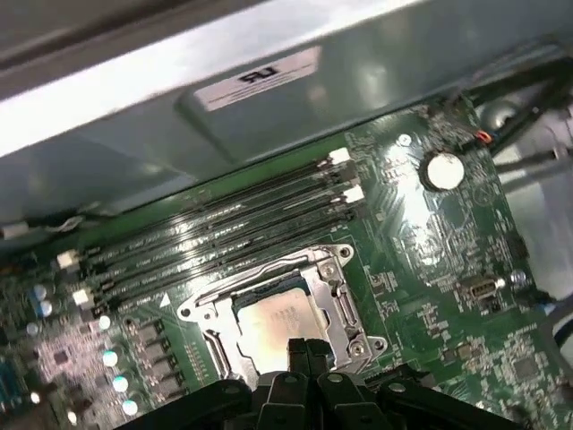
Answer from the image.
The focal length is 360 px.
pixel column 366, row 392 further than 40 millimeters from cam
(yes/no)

Yes.

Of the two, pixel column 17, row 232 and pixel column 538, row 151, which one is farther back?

Pixel column 538, row 151.

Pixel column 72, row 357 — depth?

197 millimeters.

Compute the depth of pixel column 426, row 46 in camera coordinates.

107 millimeters.

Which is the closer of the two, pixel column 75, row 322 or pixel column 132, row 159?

Pixel column 132, row 159.

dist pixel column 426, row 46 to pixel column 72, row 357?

226 millimeters.

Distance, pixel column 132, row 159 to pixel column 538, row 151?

227 millimeters.

